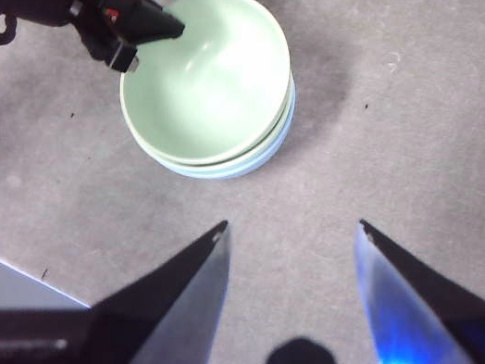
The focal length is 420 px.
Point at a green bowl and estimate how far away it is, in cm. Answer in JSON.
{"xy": [204, 96], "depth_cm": 36.9}
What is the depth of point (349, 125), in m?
0.380
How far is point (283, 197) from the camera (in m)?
0.367
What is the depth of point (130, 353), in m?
0.066
